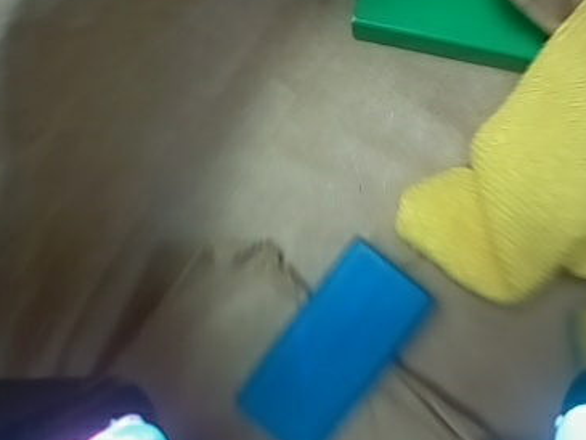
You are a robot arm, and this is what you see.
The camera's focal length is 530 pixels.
(1) Find the distance between the flat green block at pixel 442,4 and the camera. In millimeters, please. Digits only.
Solution: 164
(2) Is the spot at pixel 362,82 more in the foreground than the blue block at pixel 333,346? True or false?
Solution: False
(3) The spot at pixel 188,270 is how far from the camera in millimeters? Digits only.
Solution: 180
(4) What's the range from the camera to the spot at pixel 177,426 in millimeters? Digits only.
Solution: 176
(5) 300 mm: is the spot at pixel 151,37 farther than that from the camera? True or false?
Solution: False
(6) What depth does the camera see the spot at pixel 368,248 at in millimeters? Digits only.
Solution: 155
